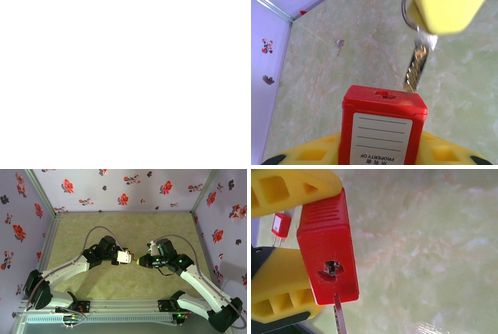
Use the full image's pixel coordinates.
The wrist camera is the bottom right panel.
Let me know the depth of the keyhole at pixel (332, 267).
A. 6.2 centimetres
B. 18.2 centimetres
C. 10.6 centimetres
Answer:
C
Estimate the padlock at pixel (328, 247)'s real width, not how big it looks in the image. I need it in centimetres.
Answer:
2.0 centimetres.
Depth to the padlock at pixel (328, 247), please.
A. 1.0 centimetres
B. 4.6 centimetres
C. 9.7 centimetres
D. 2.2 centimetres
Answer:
C
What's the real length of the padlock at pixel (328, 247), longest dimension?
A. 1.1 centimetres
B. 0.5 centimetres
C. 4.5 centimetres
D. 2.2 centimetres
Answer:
C
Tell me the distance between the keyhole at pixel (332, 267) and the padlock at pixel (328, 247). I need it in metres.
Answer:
0.012 metres.
